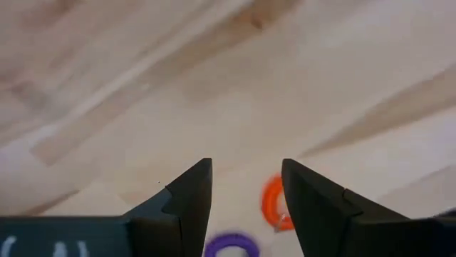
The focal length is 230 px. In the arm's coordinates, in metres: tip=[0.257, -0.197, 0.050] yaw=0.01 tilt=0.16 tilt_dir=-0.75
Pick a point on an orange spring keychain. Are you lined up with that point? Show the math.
Orange spring keychain: at (281, 221)
Going straight down, the gripper lands at: (234, 119)
Gap right in the image ≈ 0.045 m
Gap up in the image ≈ -0.108 m
Image right, in the arm's axes = (cos(yaw), sin(yaw)) = (cos(0.01), sin(0.01)) = (1.000, 0.010)
Image up, in the arm's axes = (-sin(yaw), cos(yaw)) = (-0.010, 1.000)
Move = gap right × image right + gap up × image up = 0.045 × (1.000, 0.010) + (-0.108) × (-0.010, 1.000) = (0.046, -0.108) m
New position = tip + move = (0.257, -0.197) + (0.046, -0.108) = (0.303, -0.305) m
Length of the move = √(0.046² + (-0.108)²) = 0.117 m
Lined up (within 0.02 m)? 0.117 ≥ 0.02, so no
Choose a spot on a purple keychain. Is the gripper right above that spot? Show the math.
Purple keychain: at (231, 239)
Going straight down, the gripper lands at: (234, 119)
Gap right in the image ≈ -0.002 m
Gap up in the image ≈ -0.129 m
Image right, in the arm's axes = (cos(yaw), sin(yaw)) = (cos(0.01), sin(0.01)) = (1.000, 0.010)
Image up, in the arm's axes = (-sin(yaw), cos(yaw)) = (-0.010, 1.000)
Move = gap right × image right + gap up × image up = -0.002 × (1.000, 0.010) + (-0.129) × (-0.010, 1.000) = (-0.001, -0.129) m
New position = tip + move = (0.257, -0.197) + (-0.001, -0.129) = (0.256, -0.326) m
Length of the move = √((-0.001)² + (-0.129)²) = 0.129 m
Lined up (within 0.02 m)? 0.129 ≥ 0.02, so no
